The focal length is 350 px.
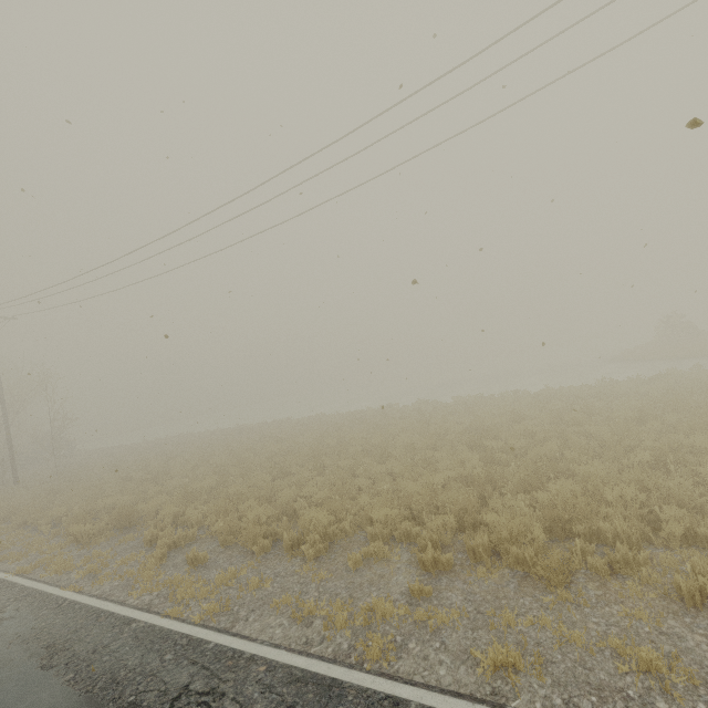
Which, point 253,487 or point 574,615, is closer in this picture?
point 574,615

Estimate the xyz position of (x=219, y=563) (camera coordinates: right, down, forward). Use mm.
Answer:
(-2946, 4594, 7758)

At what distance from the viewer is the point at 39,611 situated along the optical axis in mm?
6914

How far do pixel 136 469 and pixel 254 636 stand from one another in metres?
19.0

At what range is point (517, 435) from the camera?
11.6m

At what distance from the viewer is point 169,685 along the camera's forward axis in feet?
14.5

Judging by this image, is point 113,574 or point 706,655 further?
point 113,574

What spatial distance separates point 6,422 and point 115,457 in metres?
7.02

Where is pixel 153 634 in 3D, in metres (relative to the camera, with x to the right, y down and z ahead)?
(-3.14, 4.38, 5.53)

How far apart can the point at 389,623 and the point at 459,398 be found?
18765 millimetres

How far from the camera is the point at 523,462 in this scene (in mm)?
9617

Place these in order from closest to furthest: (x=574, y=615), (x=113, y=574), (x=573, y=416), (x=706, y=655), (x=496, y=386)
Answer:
(x=706, y=655) < (x=574, y=615) < (x=113, y=574) < (x=573, y=416) < (x=496, y=386)

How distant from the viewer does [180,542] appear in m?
9.12

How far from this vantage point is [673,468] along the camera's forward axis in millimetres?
7398

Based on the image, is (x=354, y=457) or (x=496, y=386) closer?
(x=354, y=457)

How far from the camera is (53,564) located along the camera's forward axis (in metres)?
9.31

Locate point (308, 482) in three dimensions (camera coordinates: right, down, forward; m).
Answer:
(-1.48, 4.17, 11.45)

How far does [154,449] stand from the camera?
91.8 feet

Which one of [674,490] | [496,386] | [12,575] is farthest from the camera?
[496,386]

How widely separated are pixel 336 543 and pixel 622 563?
5.02 m

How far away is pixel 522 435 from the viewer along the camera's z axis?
11.7 m
